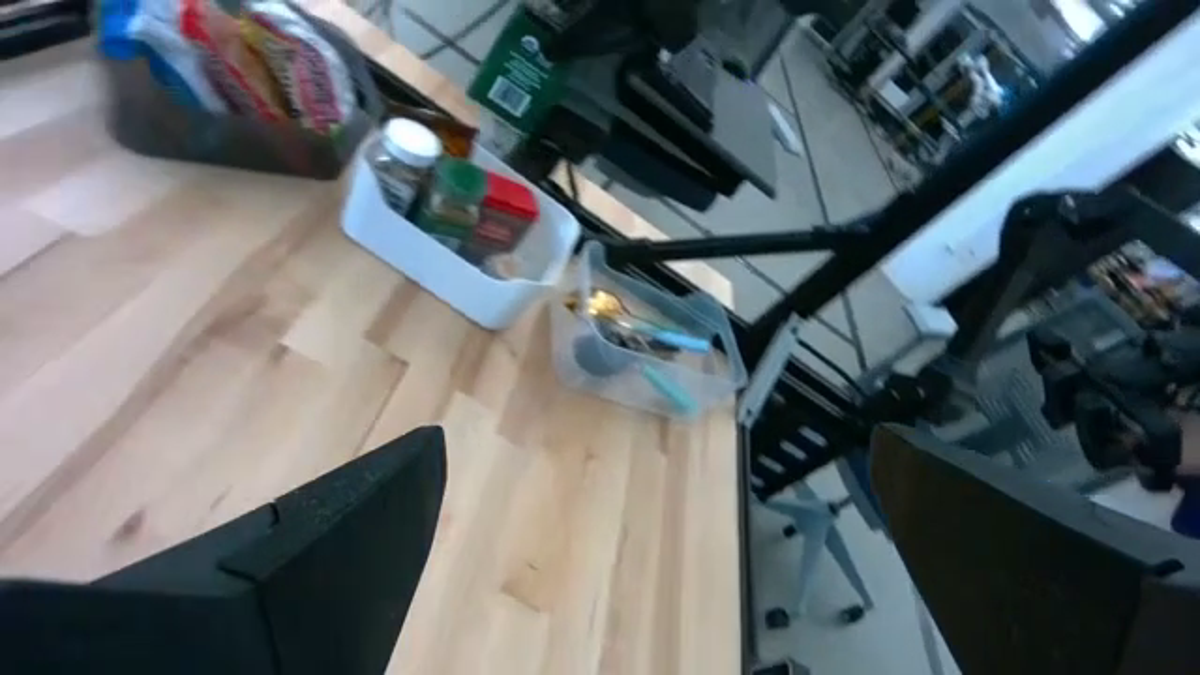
* **estimated width of the green seasoning can seen at x=447, y=218:** 0.041 metres
* **the green seasoning can seen at x=447, y=218 longest dimension:** 0.072 metres
* **d(the red-lidded box seen at x=510, y=203, the white-lidded jar seen at x=405, y=147):** 0.112 metres
